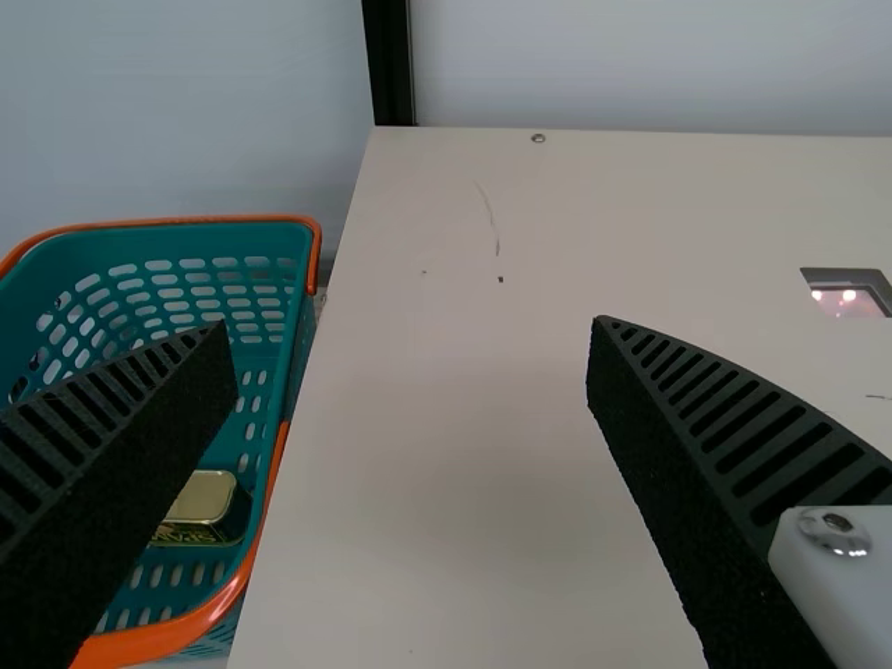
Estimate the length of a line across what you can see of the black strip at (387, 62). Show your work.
True size ≈ 3.9 cm
Endpoints: (368, 63), (410, 61)
Size in the image = √((410 − 368)² + (63 − 61)²) = 42 px
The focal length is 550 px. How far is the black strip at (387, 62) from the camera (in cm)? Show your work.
Distance = focal length × true size / size in the image = 550 × 3.9 / 42 = 51.1 cm
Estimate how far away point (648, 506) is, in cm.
10.0
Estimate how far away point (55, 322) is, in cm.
49.4
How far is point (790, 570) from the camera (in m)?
0.063
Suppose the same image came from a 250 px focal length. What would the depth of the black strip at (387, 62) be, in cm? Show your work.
Distance = focal length × true size / size in the image = 250 × 3.9 / 42 = 23.2 cm
